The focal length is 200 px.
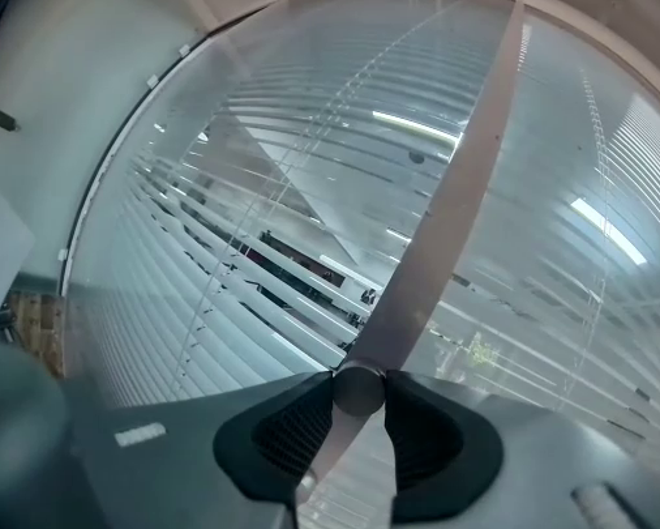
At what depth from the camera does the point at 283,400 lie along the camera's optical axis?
0.220ft

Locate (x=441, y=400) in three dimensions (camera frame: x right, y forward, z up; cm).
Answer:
(4.1, 5.7, -5.2)

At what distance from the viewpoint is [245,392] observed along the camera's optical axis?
69 mm

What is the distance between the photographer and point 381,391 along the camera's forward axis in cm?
8.9

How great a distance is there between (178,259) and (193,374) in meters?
0.134

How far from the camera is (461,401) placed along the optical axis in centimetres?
5.4

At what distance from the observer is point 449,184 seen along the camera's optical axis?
10.9cm

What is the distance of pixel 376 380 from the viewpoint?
0.091 metres

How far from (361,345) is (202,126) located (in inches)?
16.17

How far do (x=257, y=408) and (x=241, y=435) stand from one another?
1.2 centimetres

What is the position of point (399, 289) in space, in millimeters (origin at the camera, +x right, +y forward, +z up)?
(39, 104, -14)

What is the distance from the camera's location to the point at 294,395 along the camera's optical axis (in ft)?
0.234

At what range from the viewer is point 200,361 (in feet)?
0.569
